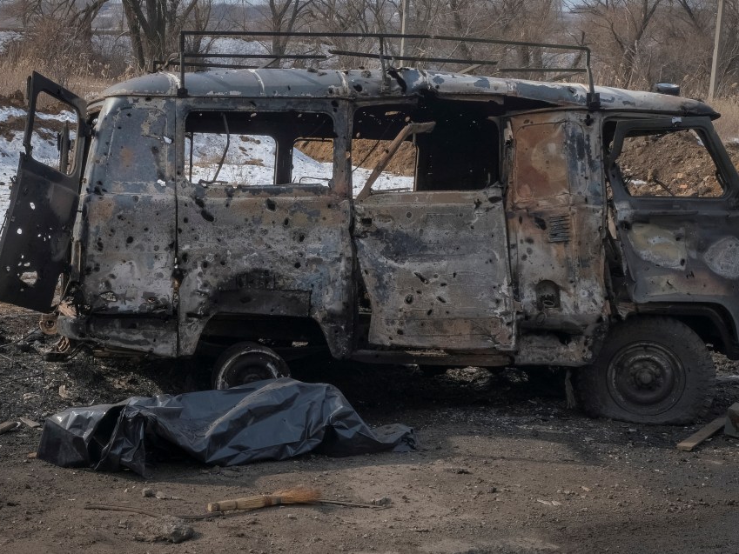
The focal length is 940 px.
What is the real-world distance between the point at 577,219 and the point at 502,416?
60.5 inches

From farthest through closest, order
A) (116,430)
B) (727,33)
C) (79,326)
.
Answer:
(727,33) > (79,326) > (116,430)

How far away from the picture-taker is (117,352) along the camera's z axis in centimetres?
636

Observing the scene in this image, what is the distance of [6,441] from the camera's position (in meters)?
5.72

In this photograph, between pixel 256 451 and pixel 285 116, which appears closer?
pixel 256 451

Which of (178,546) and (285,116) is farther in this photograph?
(285,116)

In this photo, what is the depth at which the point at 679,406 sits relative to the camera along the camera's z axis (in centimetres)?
670

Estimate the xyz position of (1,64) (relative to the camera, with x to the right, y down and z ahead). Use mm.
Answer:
(-8111, -4679, 20799)

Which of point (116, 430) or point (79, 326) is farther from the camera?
point (79, 326)

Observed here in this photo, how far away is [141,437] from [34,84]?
2.46 m

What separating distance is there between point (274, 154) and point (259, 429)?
2391mm

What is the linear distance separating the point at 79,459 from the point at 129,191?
1.84m

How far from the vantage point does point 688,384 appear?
6658 millimetres

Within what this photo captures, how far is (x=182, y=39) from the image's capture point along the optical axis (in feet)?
20.6

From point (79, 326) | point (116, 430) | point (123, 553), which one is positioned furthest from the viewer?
point (79, 326)

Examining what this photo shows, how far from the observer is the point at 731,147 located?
1718 cm

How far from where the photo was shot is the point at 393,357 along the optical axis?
256 inches

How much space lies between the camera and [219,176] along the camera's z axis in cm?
641

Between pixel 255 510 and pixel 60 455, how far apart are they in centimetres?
133

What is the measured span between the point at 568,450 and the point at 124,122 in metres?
3.61

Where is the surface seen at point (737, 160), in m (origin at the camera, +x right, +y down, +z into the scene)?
(6.43, -2.04, 16.39)

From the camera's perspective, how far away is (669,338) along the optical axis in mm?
6644

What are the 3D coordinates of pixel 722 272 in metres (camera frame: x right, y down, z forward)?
(2.43, -0.03, 6.46)
